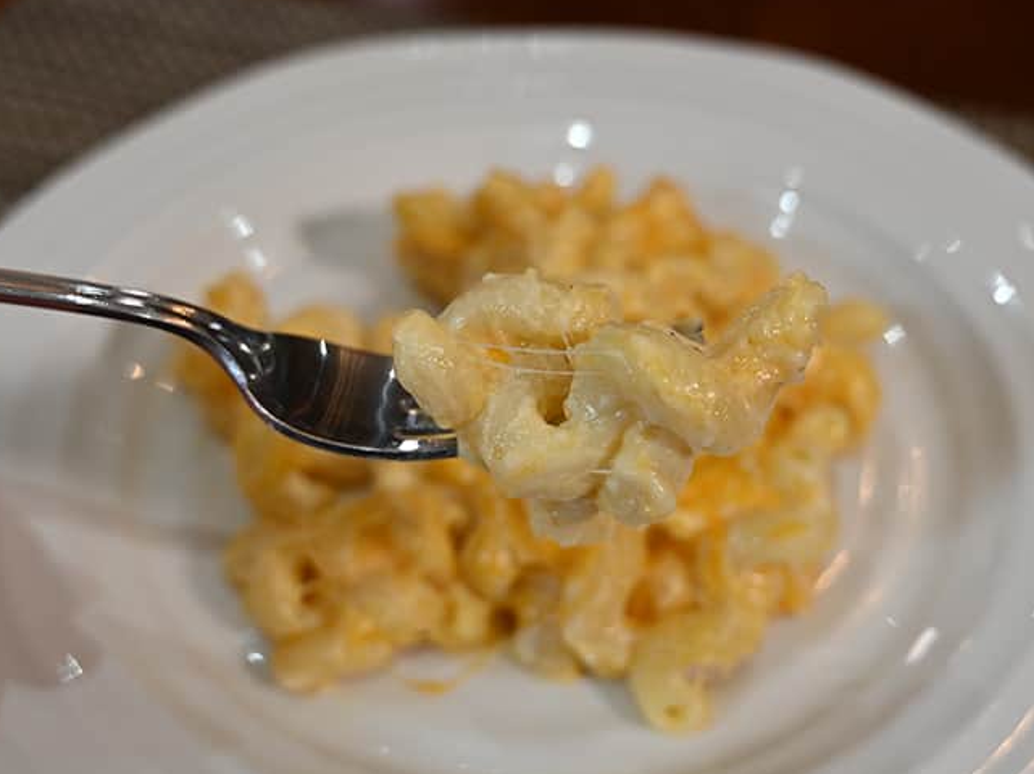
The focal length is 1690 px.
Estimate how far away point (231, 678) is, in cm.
31.0
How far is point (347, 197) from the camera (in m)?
0.391
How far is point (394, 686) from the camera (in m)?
0.313
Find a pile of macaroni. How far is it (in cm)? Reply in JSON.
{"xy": [486, 542], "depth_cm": 31.4}
